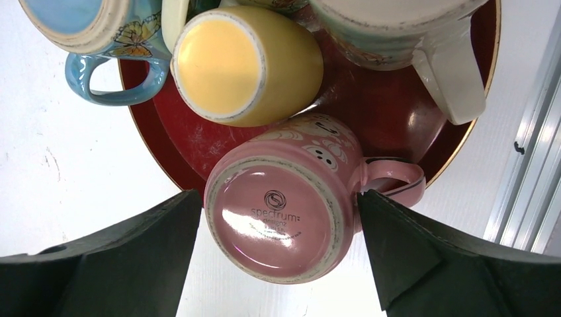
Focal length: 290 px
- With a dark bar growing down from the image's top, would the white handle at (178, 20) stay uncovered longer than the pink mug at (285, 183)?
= no
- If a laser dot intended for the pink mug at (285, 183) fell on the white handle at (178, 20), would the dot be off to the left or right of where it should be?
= left
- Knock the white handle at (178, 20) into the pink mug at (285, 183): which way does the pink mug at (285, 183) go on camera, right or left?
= right
